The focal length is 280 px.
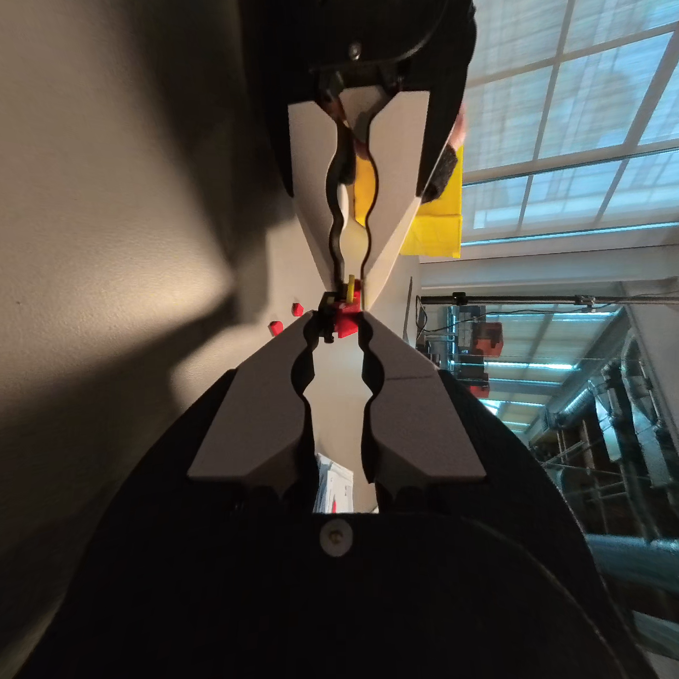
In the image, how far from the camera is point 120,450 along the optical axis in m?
0.093

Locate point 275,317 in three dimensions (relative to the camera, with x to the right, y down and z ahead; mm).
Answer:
(-39, -13, 172)

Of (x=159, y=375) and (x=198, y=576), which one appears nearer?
(x=198, y=576)

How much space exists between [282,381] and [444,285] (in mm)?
3556

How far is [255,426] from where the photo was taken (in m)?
0.076

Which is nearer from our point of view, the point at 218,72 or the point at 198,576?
the point at 198,576

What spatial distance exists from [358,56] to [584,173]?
3501 mm

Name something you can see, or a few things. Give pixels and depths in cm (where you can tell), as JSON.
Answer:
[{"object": "yellow bin", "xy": [441, 227]}, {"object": "instruction sheet", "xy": [334, 488], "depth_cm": 22.9}]

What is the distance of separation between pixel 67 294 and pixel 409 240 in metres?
0.366

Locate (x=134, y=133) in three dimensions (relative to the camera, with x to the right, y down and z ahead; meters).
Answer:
(-0.068, -0.069, 0.095)

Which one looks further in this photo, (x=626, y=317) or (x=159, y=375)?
(x=626, y=317)

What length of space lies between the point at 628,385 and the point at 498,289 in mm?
1721

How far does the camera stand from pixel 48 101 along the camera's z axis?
7.5 centimetres

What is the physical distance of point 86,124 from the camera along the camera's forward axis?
0.272 feet

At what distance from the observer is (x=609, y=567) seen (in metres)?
3.616

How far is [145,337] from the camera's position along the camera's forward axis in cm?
10.0

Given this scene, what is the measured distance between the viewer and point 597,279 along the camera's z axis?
2.823 meters

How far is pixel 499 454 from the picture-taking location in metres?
0.068
